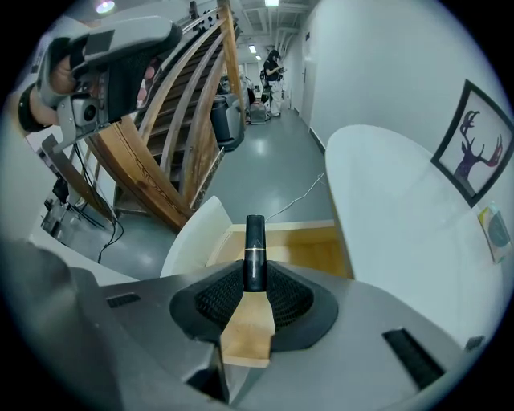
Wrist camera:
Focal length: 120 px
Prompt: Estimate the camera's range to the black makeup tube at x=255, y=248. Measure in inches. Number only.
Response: 4.5

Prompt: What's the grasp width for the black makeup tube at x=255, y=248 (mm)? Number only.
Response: 21

